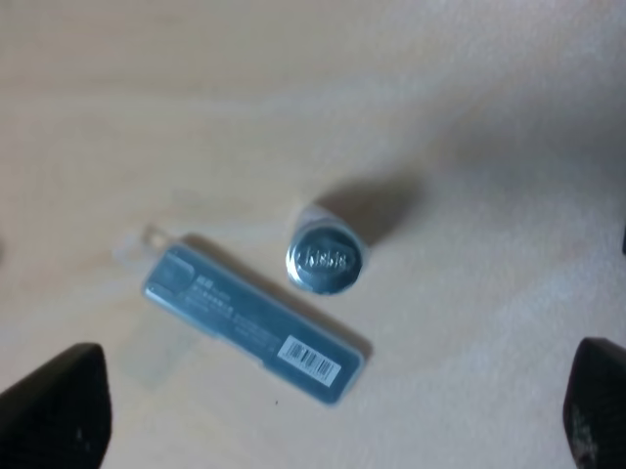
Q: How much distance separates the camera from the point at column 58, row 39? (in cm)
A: Looks like 30.3 centimetres.
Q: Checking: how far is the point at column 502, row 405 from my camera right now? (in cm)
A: It's 33.4 centimetres away.
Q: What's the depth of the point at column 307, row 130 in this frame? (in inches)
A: Maybe 12.2 inches.
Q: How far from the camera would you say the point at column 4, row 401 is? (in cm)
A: Estimated at 9.7 centimetres.
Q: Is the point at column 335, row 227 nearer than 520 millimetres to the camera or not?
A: Yep.
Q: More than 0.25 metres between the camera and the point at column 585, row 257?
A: Yep.
